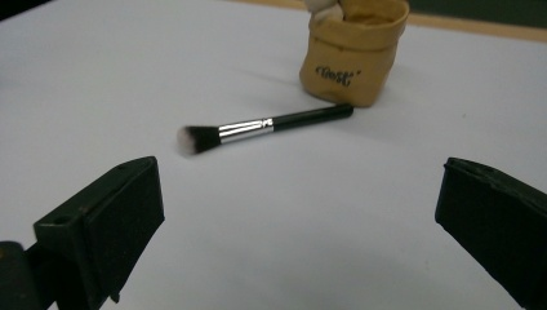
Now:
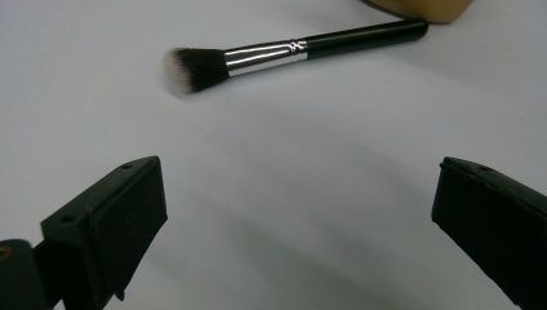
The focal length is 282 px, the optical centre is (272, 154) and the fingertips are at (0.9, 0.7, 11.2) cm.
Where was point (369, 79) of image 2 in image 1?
[317, 142]
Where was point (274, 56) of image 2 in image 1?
[251, 129]
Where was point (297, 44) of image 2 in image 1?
[266, 121]
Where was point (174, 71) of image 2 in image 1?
[184, 139]
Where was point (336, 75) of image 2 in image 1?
[294, 140]
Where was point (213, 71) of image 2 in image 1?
[210, 139]
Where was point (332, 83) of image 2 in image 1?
[291, 145]
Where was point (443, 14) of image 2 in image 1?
[362, 101]
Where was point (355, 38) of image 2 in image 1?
[305, 117]
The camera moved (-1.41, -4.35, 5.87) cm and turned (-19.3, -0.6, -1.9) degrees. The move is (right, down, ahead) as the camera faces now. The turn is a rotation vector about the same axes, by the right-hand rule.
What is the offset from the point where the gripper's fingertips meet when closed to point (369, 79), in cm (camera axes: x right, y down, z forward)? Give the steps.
Match in image 1: (317, 142)
Lens distortion: small
Without the rotation = (317, 142) rotated by (19.3, 0.6, 1.9) degrees = (326, 43)
Parallax in x = 326 - 369 = -43 px
Pixels from centre = 326 - 272 = 54 px
Depth = (focal length * move right - pixels from centre * move ahead) / parallax = (282 * (-1.41) - 54 * 5.87) / (-43) = (-397.62 - 316.98) / (-43) = -714.6 / (-43) = 16.6 cm
Right of the camera = (x - centre x) * depth / focal length = (369 - 272) * 16.6 / 282 = 5.7 cm
Down from the camera = (y - centre y) * depth / focal length = (79 - 154) * 16.6 / 282 = -4.4 cm
Offset = (right, down, depth) - fingertips = (5.7, -4.4, 16.6) - (0.9, 0.7, 11.2) = (4.8, -5.1, 5.4) cm
If I closed now, would that point be between the fingertips? no
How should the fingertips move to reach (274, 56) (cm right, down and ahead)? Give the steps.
Match in image 1: (251, 129)
Lens distortion: small
Without the rotation = (251, 129) rotated by (19.3, 0.6, 1.9) degrees = (255, 26)
Parallax in y = 26 - 56 = -30 px
Pixels from centre = 26 - 154 = -128 px
Depth = (focal length * move down - pixels from centre * move ahead) / parallax = (282 * (-4.35) - (-128) * 5.87) / (-30) = (-1226.7 - (-751.36)) / (-30) = -475.34 / (-30) = 15.8 cm
Right of the camera = (x - centre x) * depth / focal length = (274 - 272) * 15.8 / 282 = 0.1 cm
Down from the camera = (y - centre y) * depth / focal length = (56 - 154) * 15.8 / 282 = -5.5 cm
Offset = (right, down, depth) - fingertips = (0.1, -5.5, 15.8) - (0.9, 0.7, 11.2) = (-0.8, -6.2, 4.6) cm
If I closed now, would that point be between the fingertips? no
